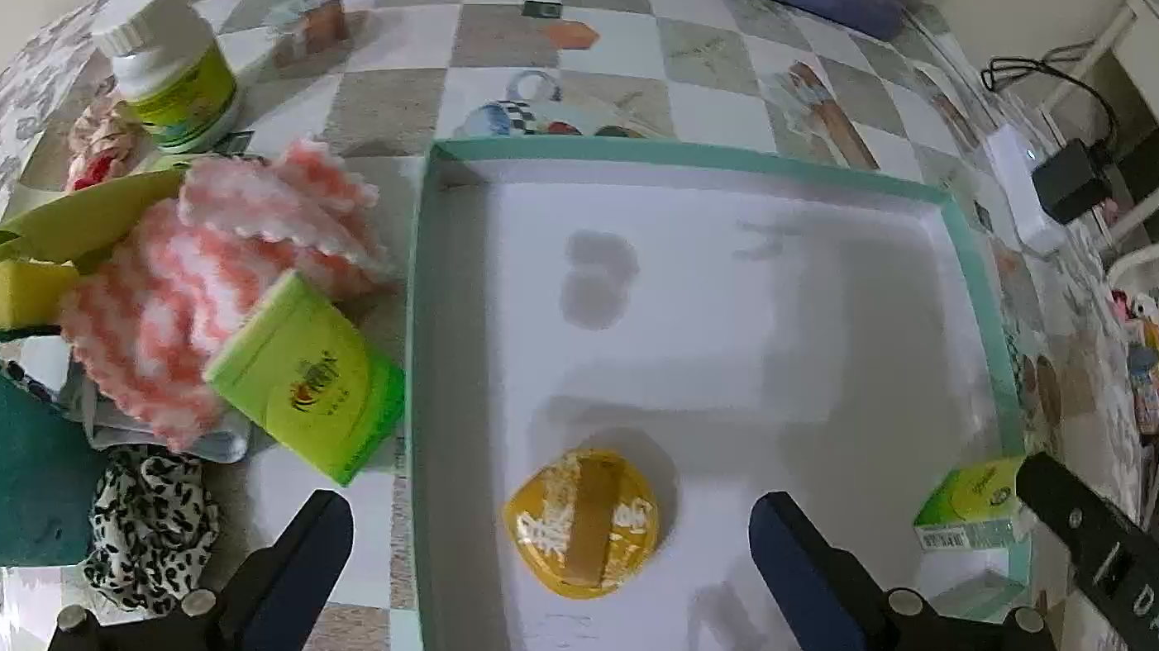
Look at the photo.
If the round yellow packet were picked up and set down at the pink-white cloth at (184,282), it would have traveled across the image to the left.
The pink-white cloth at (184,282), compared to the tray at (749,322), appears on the left side in the image.
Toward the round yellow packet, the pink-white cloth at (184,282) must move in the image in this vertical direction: down.
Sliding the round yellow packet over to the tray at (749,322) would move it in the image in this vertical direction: up.
